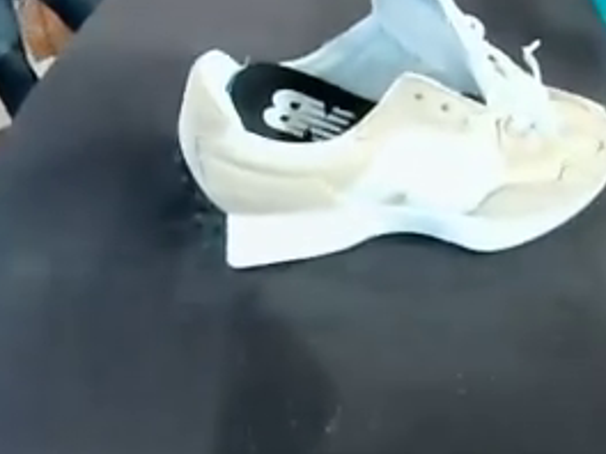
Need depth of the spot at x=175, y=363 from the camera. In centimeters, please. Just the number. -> 26.7
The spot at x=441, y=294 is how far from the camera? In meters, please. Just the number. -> 0.278
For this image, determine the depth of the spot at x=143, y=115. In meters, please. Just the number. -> 0.407
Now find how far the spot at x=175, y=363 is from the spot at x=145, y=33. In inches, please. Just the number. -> 15.8
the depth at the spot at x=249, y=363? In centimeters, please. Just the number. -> 26.3
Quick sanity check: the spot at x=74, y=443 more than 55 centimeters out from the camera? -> No
